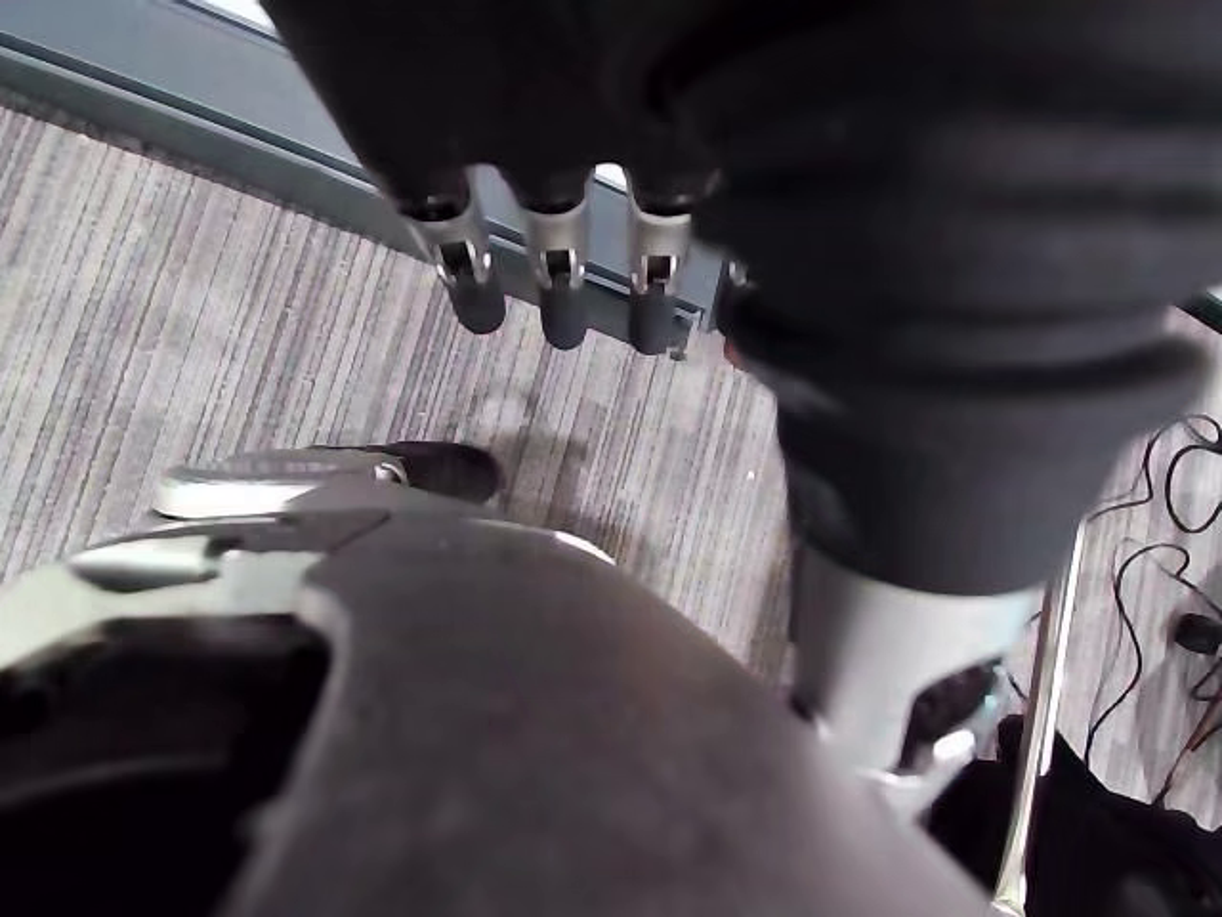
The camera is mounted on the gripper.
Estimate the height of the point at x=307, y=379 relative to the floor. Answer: 0 inches
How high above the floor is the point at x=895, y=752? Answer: 20 inches
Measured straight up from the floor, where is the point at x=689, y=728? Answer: 20 inches
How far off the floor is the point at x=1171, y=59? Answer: 22 inches
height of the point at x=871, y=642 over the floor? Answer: 20 inches
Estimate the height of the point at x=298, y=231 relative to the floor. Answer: 0 inches
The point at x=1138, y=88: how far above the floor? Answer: 22 inches
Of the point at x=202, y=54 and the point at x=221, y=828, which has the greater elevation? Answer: the point at x=221, y=828
